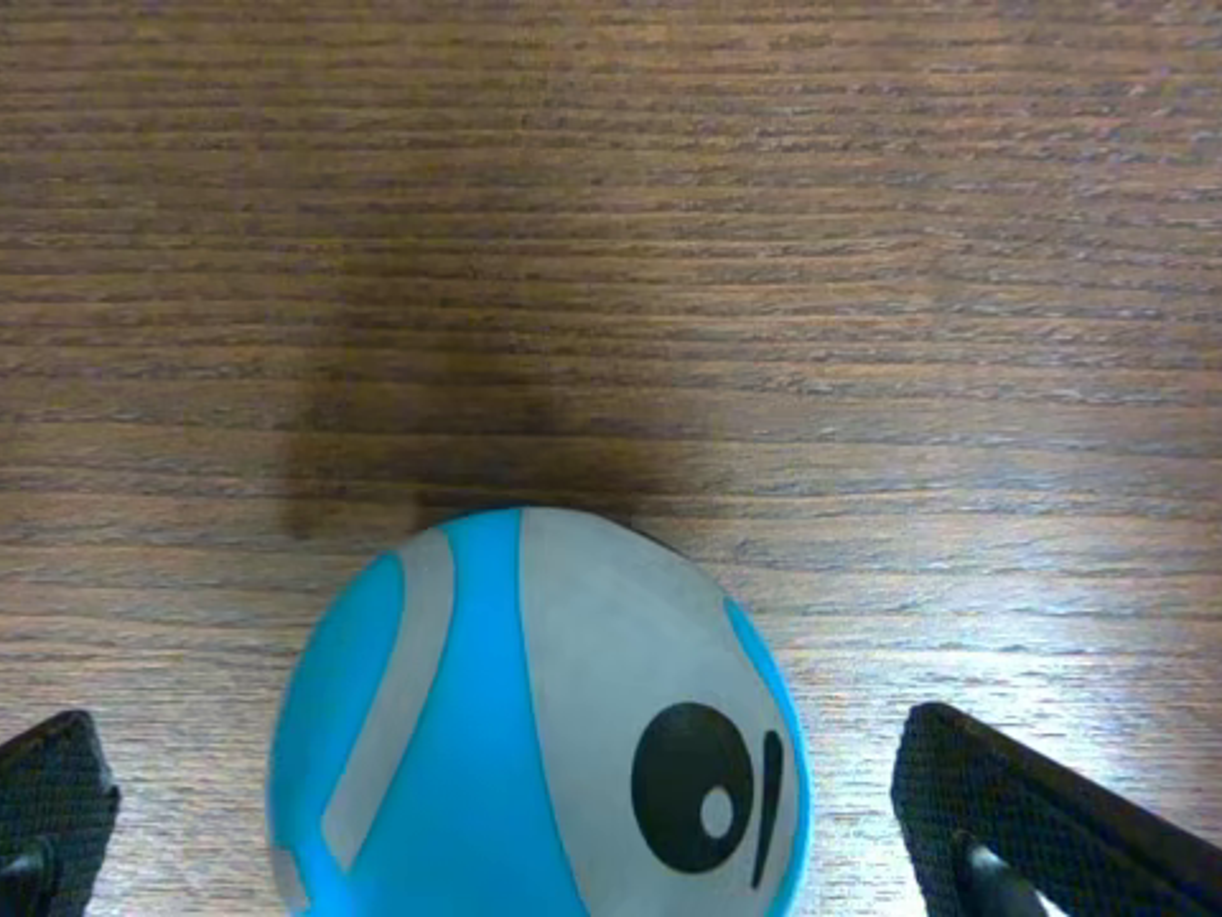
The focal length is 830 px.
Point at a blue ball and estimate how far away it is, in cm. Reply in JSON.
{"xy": [540, 737], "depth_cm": 7.4}
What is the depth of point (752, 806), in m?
0.08
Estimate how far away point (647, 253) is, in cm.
11.8
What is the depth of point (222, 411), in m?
0.12
